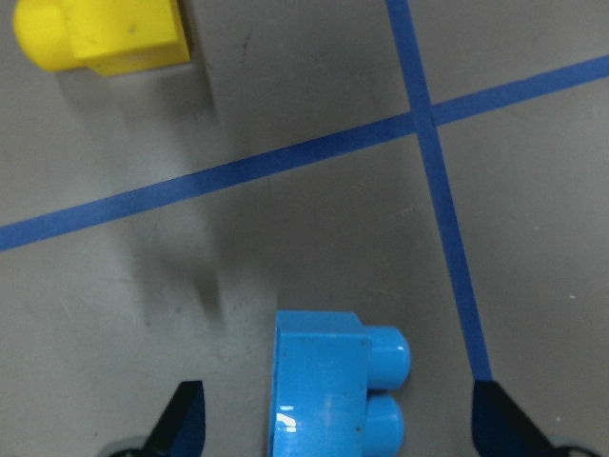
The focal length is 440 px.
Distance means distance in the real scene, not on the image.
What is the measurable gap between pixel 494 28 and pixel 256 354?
18.5 centimetres

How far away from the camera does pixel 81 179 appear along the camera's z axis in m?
0.19

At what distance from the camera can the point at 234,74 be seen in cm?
18.9

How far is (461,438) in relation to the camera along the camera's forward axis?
0.736ft

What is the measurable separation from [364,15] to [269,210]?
9.5cm

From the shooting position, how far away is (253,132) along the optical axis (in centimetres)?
19.3

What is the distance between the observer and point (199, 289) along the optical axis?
199 millimetres

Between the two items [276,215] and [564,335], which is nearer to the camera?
[276,215]

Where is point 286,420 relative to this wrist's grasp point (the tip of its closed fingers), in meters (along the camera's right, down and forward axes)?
(-0.021, 0.020, 0.019)

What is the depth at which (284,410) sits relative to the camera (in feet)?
0.59

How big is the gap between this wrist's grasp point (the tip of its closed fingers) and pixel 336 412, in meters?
0.03

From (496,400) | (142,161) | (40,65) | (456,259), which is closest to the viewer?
(496,400)

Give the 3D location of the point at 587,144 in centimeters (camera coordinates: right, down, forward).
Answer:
(13.6, -4.2, 21.3)

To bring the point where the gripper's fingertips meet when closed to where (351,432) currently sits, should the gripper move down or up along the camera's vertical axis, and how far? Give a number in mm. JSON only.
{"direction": "down", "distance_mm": 27}

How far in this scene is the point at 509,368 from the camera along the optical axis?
0.730 ft

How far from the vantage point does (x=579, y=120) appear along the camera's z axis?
0.691 ft

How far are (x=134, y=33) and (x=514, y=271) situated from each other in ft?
0.64

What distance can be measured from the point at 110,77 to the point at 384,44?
0.12 meters

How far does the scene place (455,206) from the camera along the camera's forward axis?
208mm

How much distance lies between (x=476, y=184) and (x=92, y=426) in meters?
0.21

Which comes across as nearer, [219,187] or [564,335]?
[219,187]

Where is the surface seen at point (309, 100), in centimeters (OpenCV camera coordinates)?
(0.1, -5.7, 19.4)

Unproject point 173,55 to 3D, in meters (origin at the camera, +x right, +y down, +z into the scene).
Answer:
(-0.052, -0.068, 0.173)

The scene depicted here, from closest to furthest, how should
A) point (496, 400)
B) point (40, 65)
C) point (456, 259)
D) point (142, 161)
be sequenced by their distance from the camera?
point (496, 400) < point (40, 65) < point (142, 161) < point (456, 259)

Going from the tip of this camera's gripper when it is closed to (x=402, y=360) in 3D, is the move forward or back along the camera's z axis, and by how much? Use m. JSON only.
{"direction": "forward", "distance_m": 0.027}

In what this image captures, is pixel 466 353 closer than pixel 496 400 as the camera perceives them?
No

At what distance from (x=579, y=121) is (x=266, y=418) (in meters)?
0.21
